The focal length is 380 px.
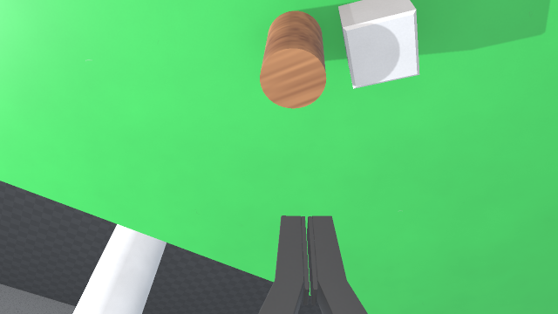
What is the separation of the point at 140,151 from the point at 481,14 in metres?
0.218

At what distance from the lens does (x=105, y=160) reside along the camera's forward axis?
0.266m

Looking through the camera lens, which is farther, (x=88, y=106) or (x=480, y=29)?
(x=88, y=106)

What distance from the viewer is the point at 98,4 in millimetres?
198

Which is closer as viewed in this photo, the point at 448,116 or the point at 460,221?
the point at 448,116

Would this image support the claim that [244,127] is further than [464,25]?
Yes

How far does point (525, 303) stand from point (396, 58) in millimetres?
307

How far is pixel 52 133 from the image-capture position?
254 millimetres

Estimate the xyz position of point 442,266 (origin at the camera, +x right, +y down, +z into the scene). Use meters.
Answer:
(0.138, 0.093, 0.322)

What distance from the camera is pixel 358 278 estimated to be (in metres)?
0.340

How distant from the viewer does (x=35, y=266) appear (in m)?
1.865

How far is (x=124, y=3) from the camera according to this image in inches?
7.76

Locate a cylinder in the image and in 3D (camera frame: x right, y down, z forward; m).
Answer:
[294, 61], at (0.006, -0.041, 0.162)

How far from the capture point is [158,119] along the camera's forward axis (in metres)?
0.242

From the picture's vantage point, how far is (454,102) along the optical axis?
0.223 meters

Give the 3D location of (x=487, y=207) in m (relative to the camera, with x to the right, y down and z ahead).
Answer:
(0.151, 0.036, 0.276)

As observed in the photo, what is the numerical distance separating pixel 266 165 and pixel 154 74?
9.2 centimetres

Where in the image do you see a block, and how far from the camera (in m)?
(380, 40), 0.170 m

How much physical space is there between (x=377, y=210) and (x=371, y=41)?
14.9 cm
